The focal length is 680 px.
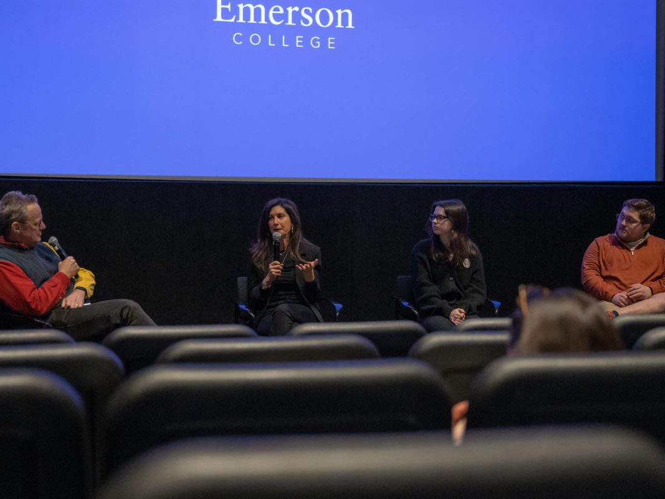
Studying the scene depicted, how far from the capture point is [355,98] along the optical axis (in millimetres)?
5267

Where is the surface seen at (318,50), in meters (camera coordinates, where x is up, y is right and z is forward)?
(1.50, -0.10, 5.17)

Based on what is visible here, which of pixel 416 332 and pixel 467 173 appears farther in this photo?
pixel 467 173

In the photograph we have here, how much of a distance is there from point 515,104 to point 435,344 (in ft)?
14.5

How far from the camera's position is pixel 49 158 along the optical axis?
477 centimetres

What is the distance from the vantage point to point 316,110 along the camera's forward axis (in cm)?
520

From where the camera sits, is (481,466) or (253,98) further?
(253,98)

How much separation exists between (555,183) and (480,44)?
4.21ft

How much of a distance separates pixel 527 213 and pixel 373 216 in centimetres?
129

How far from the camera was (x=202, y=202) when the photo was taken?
512cm

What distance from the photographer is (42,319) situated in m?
3.66

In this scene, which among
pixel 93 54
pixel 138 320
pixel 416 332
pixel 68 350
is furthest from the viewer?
pixel 93 54

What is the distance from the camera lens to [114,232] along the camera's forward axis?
499 centimetres

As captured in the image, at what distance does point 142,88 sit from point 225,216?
109 centimetres

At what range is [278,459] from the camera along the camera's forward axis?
47 centimetres

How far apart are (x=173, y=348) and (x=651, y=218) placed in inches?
170

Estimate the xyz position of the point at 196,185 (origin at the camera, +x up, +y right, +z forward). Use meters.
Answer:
(0.48, -1.02, 5.09)

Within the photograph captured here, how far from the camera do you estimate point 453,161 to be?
5427 millimetres

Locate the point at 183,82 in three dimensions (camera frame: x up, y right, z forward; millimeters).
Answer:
(1219, -1085, 4971)

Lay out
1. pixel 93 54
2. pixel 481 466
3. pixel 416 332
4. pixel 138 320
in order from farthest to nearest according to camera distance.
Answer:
pixel 93 54 → pixel 138 320 → pixel 416 332 → pixel 481 466

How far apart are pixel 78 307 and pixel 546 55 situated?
4078mm

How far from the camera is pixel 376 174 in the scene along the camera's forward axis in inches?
210

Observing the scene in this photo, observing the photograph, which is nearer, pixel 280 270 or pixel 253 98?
pixel 280 270
